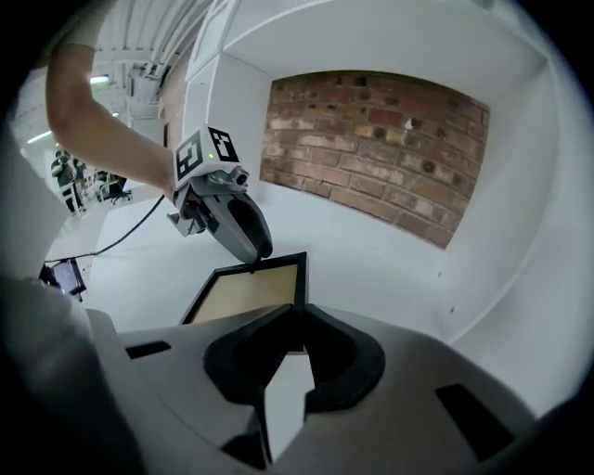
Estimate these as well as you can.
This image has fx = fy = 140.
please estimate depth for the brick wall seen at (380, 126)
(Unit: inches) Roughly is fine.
The brick wall seen at (380, 126) sits about 13 in away.
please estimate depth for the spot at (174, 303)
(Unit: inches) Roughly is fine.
The spot at (174, 303) sits about 6 in away.
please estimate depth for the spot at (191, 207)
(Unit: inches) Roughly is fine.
The spot at (191, 207) sits about 6 in away.
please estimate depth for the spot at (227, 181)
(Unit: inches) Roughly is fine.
The spot at (227, 181) sits about 7 in away.
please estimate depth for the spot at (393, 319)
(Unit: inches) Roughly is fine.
The spot at (393, 319) sits about 8 in away.
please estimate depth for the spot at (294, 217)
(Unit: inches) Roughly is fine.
The spot at (294, 217) sits about 19 in away.
